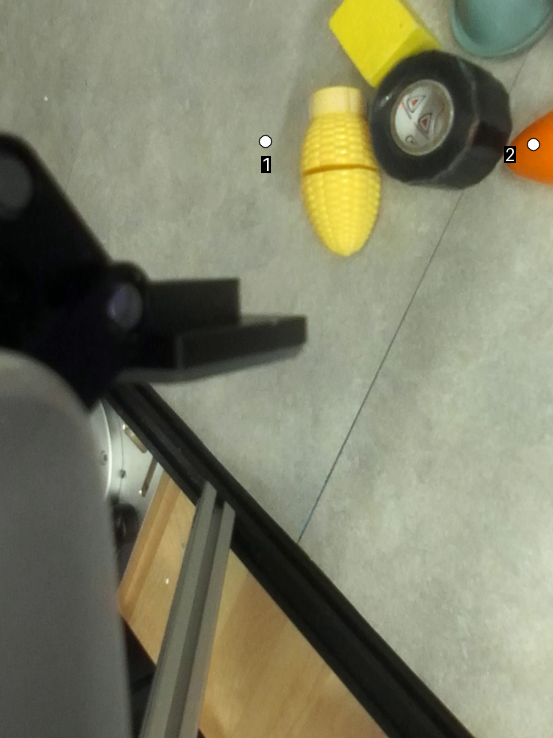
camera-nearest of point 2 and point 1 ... point 2
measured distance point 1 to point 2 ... 7.1 inches
